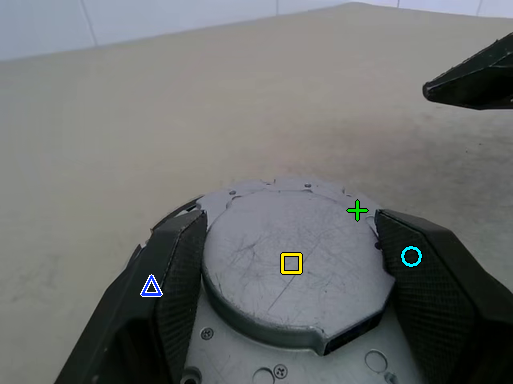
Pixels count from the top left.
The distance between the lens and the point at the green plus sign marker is 11.4 centimetres.
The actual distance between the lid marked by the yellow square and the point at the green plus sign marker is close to 3.6 centimetres.
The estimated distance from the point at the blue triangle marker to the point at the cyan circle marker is 6.1 centimetres.
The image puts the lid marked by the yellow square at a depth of 9.4 centimetres.
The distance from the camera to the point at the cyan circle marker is 7.8 centimetres.
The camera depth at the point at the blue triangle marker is 6.3 centimetres.
